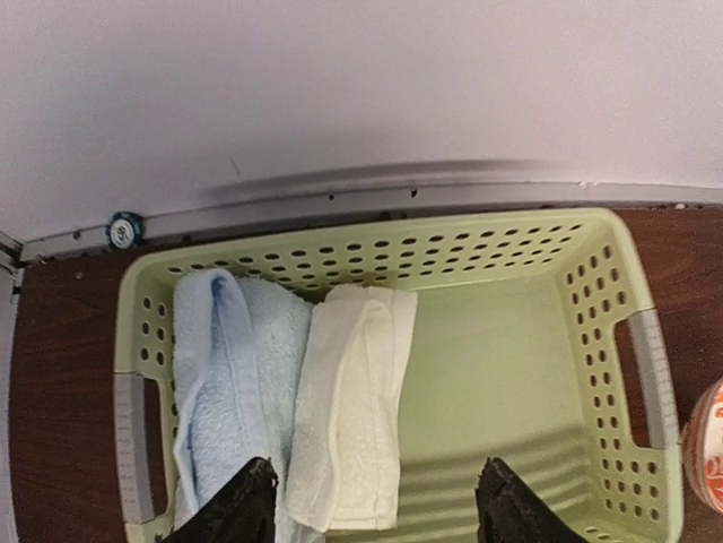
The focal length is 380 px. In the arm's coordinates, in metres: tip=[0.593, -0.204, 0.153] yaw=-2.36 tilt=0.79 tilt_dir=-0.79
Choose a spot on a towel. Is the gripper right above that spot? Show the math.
Towel: pixel (342, 483)
Spot straight below the gripper: (373, 453)
Gap right in the image: about -0.015 m
Gap up in the image: about -0.017 m
Image right, in the arm's axes = (cos(yaw), sin(yaw)) = (cos(-2.36), sin(-2.36)) = (-0.710, -0.704)
Image up, in the arm's axes = (-sin(yaw), cos(yaw)) = (0.704, -0.710)
Move = gap right * image right + gap up * image up = -0.015 * (-0.710, -0.704) + (-0.017) * (0.704, -0.710) = (-0.001, 0.023) m
New position = tip + move = (0.593, -0.204) + (-0.001, 0.023) = (0.592, -0.181) m
Distance to move = sqrt((-0.001)^2 + 0.023^2) = 0.023 m
Lined up (within 0.02 m)? 0.023 >= 0.02, so no
